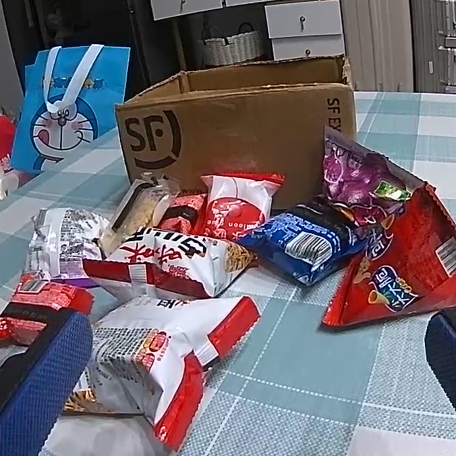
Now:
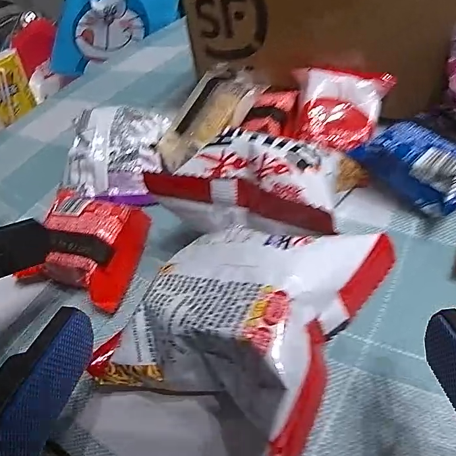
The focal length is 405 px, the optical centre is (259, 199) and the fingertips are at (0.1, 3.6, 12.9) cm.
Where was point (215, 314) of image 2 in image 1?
[122, 348]
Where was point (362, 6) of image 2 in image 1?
[253, 119]
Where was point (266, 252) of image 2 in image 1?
[158, 310]
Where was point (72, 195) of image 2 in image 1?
[32, 278]
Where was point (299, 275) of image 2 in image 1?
[177, 323]
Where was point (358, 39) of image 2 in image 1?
[252, 146]
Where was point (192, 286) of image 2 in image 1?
[111, 333]
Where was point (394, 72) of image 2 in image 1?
[281, 171]
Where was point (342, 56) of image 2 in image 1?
[241, 161]
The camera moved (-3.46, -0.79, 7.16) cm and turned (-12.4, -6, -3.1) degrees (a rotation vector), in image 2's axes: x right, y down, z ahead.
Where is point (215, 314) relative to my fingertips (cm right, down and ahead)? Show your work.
Same point in image 1: (122, 348)
Lens distortion: too large to triangulate
Depth by eye: about 12.3 cm
Right of the camera = (x - centre x) * depth / focal length = (215 - 259) * 12.3 / 405 = -1.3 cm
Down from the camera = (y - centre y) * depth / focal length = (314 - 199) * 12.3 / 405 = 3.5 cm
From the fingertips = (right, down, depth) - fingertips = (-1.3, 3.5, 12.3) - (0.1, 3.6, 12.9) = (-1.4, -0.1, -0.6) cm
Would closing now pinch that exact spot? yes
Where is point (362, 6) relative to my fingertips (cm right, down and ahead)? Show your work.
Same point in image 1: (253, 119)
Lens distortion: too large to triangulate
Depth by eye: about 23.6 cm
Right of the camera: about 6.7 cm
Down from the camera: about -12.5 cm
From the fingertips = (right, down, depth) - fingertips = (6.7, -12.5, 23.6) - (0.1, 3.6, 12.9) = (6.6, -16.1, 10.7) cm
Would closing now pinch that exact spot? no
